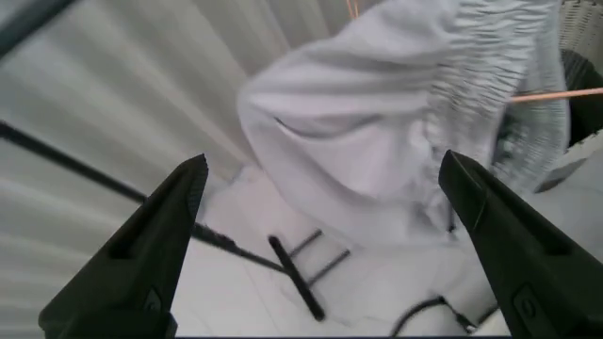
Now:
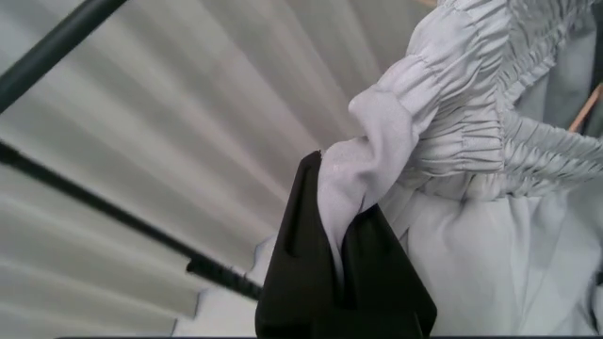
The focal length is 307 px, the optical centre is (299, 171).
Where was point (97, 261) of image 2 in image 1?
[37, 217]
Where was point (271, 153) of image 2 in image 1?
[221, 108]
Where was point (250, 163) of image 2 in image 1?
[199, 118]
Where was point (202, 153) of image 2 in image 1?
[149, 108]
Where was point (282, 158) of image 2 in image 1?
[231, 114]
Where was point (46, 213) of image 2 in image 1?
out of view
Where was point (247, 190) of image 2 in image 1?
[196, 145]
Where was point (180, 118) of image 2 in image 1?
[125, 70]
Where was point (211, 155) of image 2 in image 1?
[159, 110]
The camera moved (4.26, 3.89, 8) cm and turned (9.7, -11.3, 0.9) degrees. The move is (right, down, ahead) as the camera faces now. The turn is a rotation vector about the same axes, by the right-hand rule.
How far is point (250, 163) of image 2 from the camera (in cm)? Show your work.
Match in image 1: (199, 118)
Lens distortion: small
Corrected for the turn = (199, 118) rotated by (-9.7, 11.3, -0.9) degrees = (263, 173)
Disparity in x = 263 − 250 = 13 px
Pixels from centre = 263 − 299 = -36 px
Depth = (focal length × move right − pixels from centre × move ahead) / disparity = (307 × 4.26 − (-36) × 8) / 13 = (1307.82 − (-288)) / 13 = 1595.82 / 13 = 122.8 cm
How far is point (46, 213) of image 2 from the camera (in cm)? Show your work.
Match in image 1: out of view, so can't triangulate
Estimated depth ≈ 97.2 cm
